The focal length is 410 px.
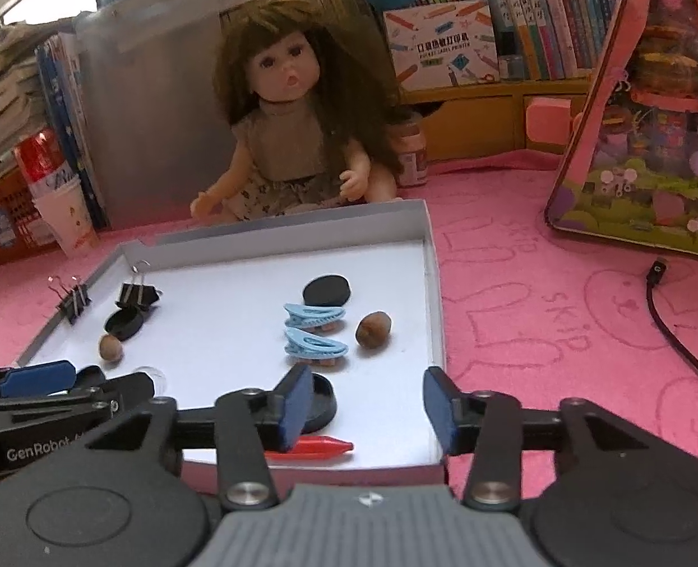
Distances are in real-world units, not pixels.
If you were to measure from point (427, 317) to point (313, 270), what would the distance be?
109 mm

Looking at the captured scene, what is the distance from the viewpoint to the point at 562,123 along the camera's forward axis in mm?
286

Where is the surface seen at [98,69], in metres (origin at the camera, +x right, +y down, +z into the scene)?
(-0.342, -0.284, 0.435)

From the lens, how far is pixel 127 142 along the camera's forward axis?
483 millimetres

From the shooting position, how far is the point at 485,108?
41.7 cm

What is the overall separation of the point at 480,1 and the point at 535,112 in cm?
17.9

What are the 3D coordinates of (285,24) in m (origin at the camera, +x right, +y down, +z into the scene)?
(-0.058, -0.225, 0.313)

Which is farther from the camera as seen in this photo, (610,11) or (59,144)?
(59,144)

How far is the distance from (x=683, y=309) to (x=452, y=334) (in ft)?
0.518

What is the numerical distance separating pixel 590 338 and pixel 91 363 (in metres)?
0.348

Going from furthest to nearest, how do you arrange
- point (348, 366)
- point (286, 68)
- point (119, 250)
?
point (119, 250) > point (286, 68) > point (348, 366)

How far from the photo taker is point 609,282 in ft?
0.808

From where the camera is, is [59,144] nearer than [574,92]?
No

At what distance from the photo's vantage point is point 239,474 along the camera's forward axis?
6.3 centimetres

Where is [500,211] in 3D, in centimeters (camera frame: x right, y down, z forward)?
(13.5, -6.4, 35.3)

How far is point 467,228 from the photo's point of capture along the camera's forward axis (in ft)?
1.115

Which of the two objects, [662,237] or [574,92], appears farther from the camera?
[574,92]

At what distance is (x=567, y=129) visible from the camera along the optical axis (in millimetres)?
286

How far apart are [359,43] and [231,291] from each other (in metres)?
0.259

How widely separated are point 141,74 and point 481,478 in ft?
1.855

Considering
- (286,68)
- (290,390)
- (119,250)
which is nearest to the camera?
(290,390)

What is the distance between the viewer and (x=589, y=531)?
4.3 centimetres

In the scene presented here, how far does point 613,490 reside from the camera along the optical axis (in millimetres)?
50
